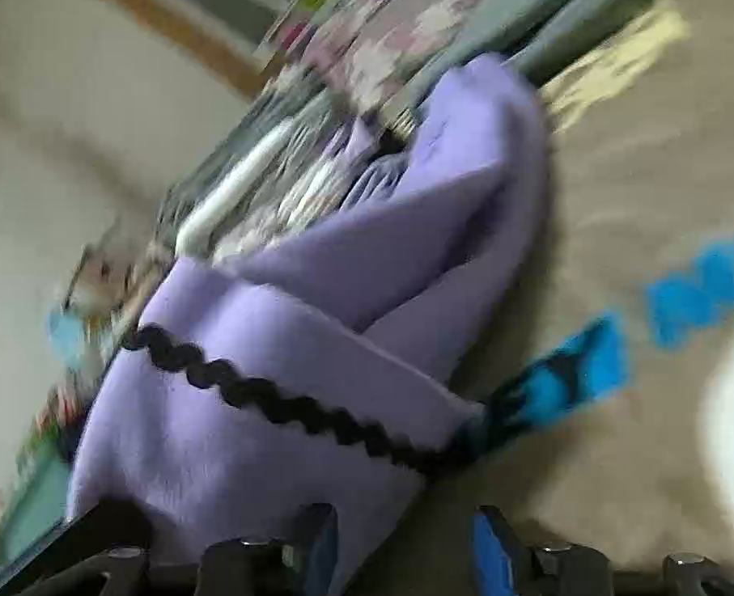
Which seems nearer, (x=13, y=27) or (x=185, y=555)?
(x=185, y=555)

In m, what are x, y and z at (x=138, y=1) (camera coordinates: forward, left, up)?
(1.879, 0.823, 1.090)

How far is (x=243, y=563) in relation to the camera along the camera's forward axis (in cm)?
8.3

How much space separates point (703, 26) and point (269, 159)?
456mm

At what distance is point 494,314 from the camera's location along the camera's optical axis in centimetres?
24.6

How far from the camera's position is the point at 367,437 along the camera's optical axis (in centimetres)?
15.6

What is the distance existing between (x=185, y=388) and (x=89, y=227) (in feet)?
7.809

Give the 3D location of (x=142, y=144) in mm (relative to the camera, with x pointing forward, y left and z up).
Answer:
(2274, 907, 639)

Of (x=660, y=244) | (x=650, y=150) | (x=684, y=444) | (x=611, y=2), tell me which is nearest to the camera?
(x=684, y=444)

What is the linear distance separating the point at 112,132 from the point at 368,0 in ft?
4.158

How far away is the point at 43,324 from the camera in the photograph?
1.917 meters

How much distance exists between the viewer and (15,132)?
2.245 meters

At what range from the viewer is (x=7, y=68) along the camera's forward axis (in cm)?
215.7

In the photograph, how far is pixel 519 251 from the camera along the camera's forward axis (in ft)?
0.779

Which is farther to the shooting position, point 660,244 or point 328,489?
point 660,244

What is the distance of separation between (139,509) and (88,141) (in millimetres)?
2571

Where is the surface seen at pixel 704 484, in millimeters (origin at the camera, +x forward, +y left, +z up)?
(109, -72, -38)

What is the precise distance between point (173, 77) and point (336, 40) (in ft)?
2.458

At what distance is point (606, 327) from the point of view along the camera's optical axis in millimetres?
176

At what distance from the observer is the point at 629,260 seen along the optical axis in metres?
0.186

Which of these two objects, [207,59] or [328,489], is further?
[207,59]

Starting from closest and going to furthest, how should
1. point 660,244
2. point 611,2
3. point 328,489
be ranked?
point 328,489 < point 660,244 < point 611,2

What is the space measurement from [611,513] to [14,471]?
1940 mm
